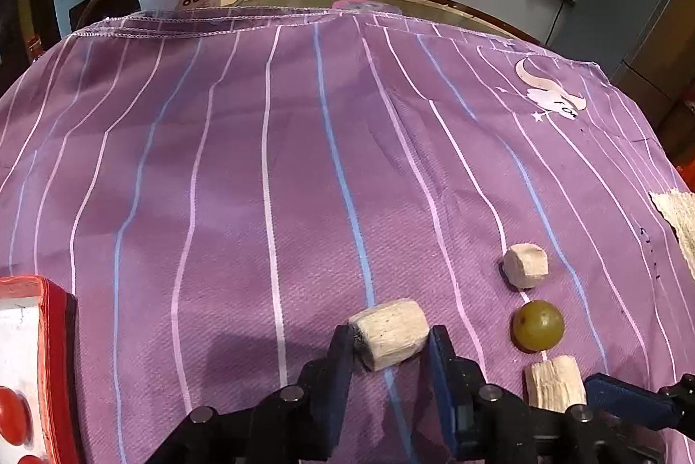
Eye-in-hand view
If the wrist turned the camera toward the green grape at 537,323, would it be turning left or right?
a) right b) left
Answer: a
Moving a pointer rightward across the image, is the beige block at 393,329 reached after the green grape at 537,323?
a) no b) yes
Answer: a
